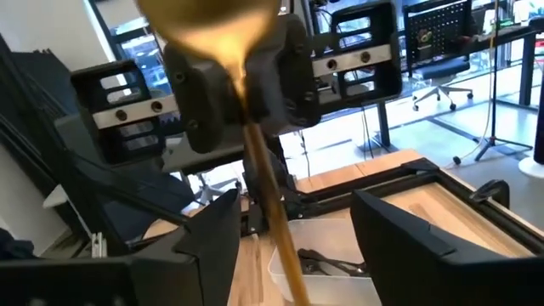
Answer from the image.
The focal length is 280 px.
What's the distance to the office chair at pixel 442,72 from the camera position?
~2954 mm

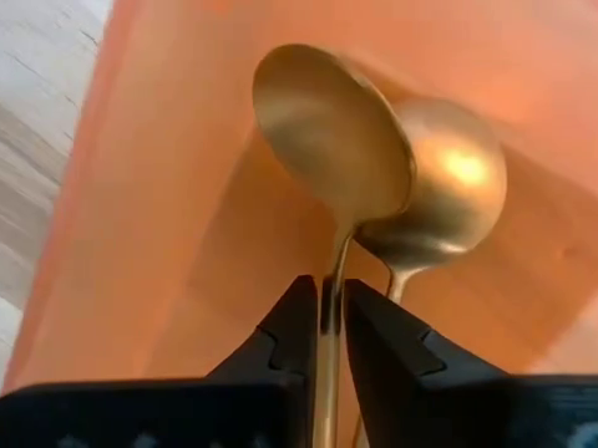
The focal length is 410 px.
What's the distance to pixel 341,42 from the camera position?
~95 mm

